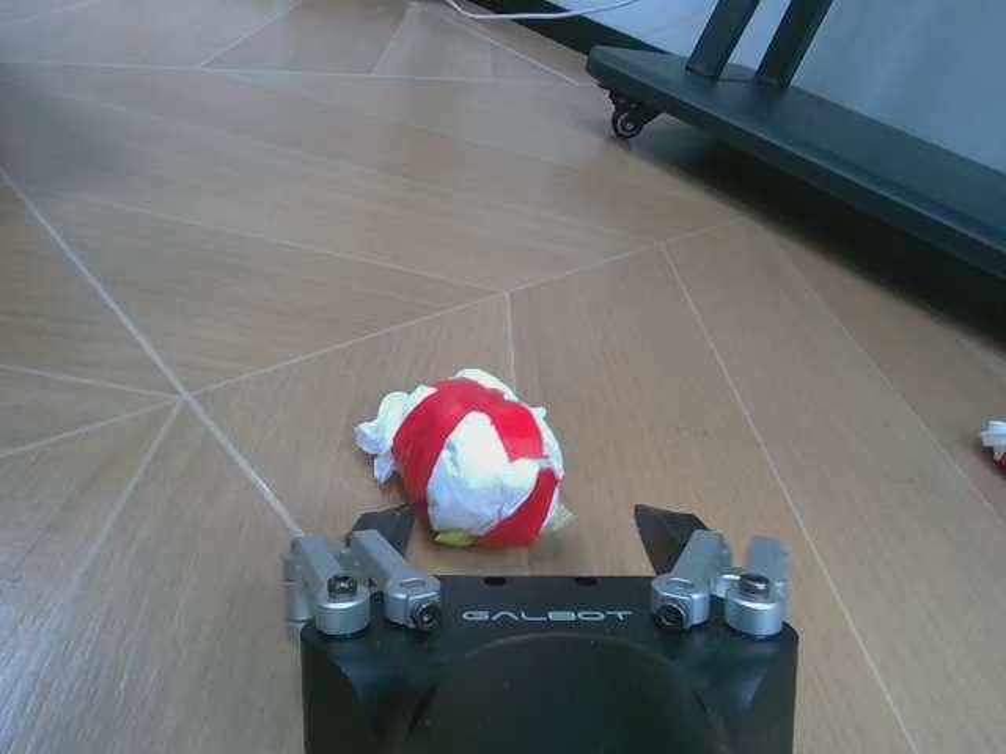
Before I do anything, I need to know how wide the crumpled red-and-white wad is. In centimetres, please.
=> 7.4 centimeters
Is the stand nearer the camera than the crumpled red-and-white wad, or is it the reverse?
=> the crumpled red-and-white wad
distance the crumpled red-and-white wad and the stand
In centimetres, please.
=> 65.0 centimeters
